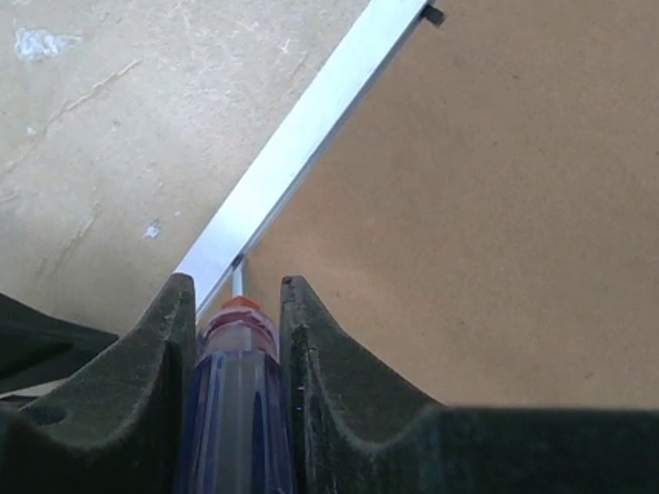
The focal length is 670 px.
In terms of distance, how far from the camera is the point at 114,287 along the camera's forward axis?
25.5 cm

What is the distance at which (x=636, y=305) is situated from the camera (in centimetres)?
22.5

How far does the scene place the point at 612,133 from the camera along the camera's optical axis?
0.221 m

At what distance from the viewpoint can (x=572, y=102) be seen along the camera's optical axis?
221mm

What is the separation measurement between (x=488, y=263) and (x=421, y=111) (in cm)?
5.5

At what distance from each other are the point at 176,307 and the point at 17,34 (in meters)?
0.187

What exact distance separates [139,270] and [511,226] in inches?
5.35

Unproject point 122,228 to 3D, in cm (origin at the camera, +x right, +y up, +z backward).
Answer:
(-8.1, 0.7, -25.2)

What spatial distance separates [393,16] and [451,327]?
10.7 cm

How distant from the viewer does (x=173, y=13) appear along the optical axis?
0.788 feet

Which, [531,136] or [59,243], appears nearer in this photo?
[531,136]

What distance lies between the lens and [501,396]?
233mm

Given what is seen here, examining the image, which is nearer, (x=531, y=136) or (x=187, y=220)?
(x=531, y=136)

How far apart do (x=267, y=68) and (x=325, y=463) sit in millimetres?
184

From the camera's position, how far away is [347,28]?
233 millimetres

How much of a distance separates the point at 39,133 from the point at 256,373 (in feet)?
0.601

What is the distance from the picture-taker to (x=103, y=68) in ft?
0.807

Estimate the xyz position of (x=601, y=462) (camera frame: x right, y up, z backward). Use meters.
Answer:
(0.013, -0.011, -0.035)

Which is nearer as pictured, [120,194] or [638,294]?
[638,294]

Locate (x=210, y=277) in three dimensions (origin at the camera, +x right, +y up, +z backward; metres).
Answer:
(-0.044, -0.011, -0.242)

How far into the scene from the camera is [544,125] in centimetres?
22.3
